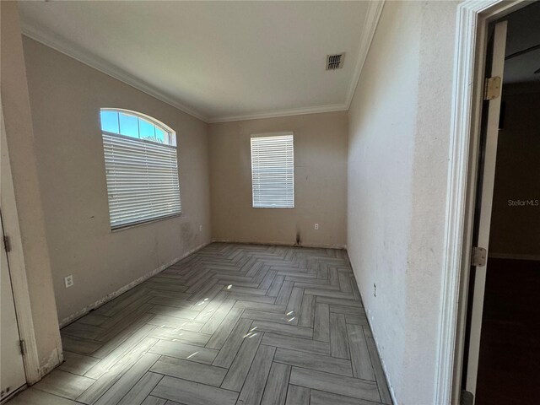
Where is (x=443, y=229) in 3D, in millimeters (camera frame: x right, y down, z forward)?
(774, 119, 941)

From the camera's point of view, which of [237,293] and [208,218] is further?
[208,218]

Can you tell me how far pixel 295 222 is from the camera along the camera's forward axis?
428 cm

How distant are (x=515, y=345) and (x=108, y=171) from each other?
4.13m

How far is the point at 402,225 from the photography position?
1.13 m

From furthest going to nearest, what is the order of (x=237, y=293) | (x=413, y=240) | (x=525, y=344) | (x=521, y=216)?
(x=521, y=216) > (x=237, y=293) > (x=525, y=344) > (x=413, y=240)

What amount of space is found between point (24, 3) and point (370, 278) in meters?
3.49

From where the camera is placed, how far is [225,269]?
3252mm

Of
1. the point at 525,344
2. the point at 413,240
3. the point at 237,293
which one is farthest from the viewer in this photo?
the point at 237,293

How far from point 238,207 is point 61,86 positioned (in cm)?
310

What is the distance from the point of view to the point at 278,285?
8.90 ft

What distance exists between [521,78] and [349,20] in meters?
3.06

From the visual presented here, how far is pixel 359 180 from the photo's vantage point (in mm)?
2533

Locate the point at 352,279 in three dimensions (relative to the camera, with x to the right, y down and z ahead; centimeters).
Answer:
(110, 103, 282)

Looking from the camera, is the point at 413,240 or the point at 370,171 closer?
the point at 413,240

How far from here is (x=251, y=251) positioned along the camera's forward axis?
13.2ft

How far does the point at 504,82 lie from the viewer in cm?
317

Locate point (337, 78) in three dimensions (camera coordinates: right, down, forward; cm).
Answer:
(89, -161, 275)

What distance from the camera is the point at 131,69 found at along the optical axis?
2.46 m

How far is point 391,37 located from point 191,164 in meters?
3.46

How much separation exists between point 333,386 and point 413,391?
0.49 meters

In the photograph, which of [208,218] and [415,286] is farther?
[208,218]

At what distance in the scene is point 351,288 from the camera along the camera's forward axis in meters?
2.60
